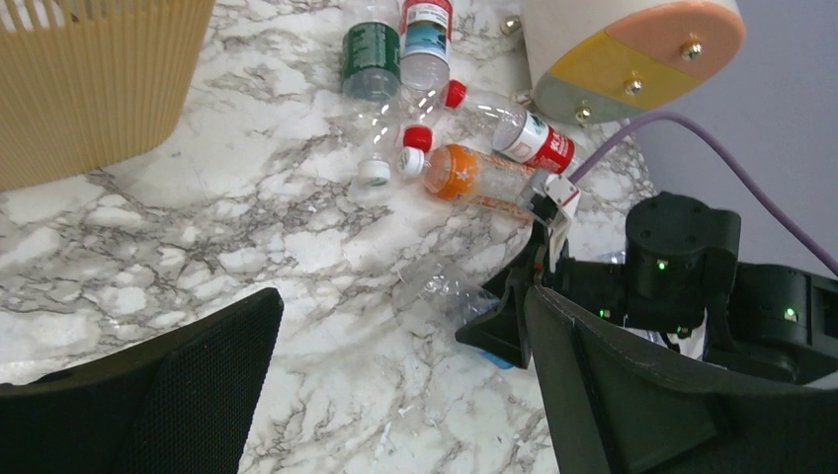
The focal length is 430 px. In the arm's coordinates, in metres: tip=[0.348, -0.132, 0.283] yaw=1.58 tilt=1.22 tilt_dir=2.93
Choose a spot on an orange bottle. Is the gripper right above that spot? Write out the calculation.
Orange bottle: at (469, 178)
Going straight down, the gripper lands at: (252, 338)
Gap right in the image ~ 0.195 m
Gap up in the image ~ 0.173 m
Image right, in the arm's axes = (cos(yaw), sin(yaw)) = (cos(1.58), sin(1.58)) = (-0.009, 1.000)
Image up, in the arm's axes = (-sin(yaw), cos(yaw)) = (-1.000, -0.009)
Move = gap right * image right + gap up * image up = 0.195 * (-0.009, 1.000) + 0.173 * (-1.000, -0.009) = (-0.175, 0.193) m
Goal = tip + move = (0.348, -0.132) + (-0.175, 0.193) = (0.173, 0.061) m
Distance to move = sqrt((-0.175)**2 + 0.193**2) = 0.261 m
Lined up (within 0.02 m)? 0.261 >= 0.02, so no
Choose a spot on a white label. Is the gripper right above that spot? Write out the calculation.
White label: at (531, 140)
Going straight down, the gripper lands at: (252, 338)
Gap right in the image ~ 0.299 m
Gap up in the image ~ 0.252 m
Image right, in the arm's axes = (cos(yaw), sin(yaw)) = (cos(1.58), sin(1.58)) = (-0.009, 1.000)
Image up, in the arm's axes = (-sin(yaw), cos(yaw)) = (-1.000, -0.009)
Move = gap right * image right + gap up * image up = 0.299 * (-0.009, 1.000) + 0.252 * (-1.000, -0.009) = (-0.255, 0.297) m
Goal = tip + move = (0.348, -0.132) + (-0.255, 0.297) = (0.093, 0.165) m
Distance to move = sqrt((-0.255)**2 + 0.297**2) = 0.391 m
Lined up (within 0.02 m)? 0.391 >= 0.02, so no
